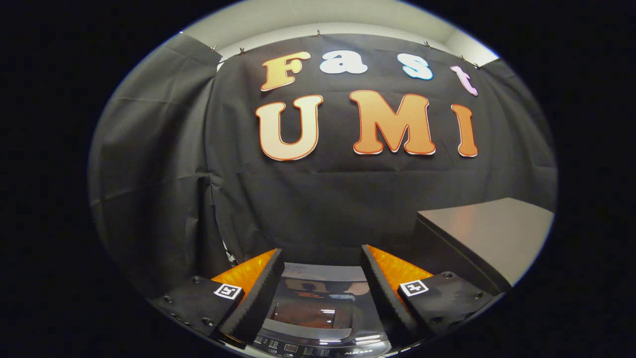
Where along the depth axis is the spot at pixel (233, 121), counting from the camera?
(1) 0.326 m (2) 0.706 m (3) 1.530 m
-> (2)
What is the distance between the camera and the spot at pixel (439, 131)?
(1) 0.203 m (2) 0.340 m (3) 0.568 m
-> (3)
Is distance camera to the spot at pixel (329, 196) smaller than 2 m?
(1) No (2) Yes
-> (2)
